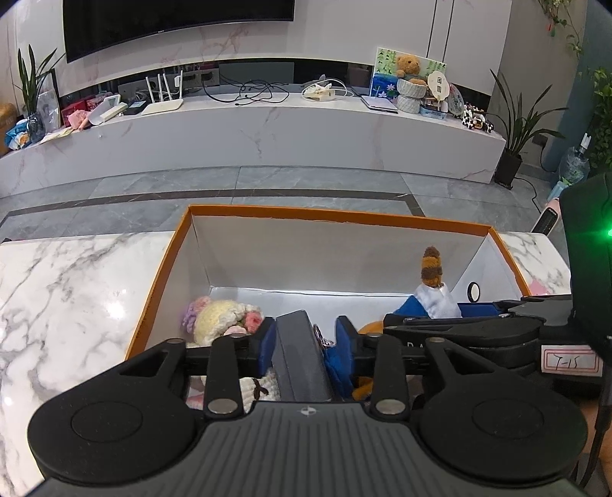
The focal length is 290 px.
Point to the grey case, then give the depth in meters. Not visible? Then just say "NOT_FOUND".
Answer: (300, 356), 0.188 m
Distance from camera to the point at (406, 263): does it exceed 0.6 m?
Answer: No.
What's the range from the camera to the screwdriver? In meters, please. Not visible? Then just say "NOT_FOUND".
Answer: NOT_FOUND
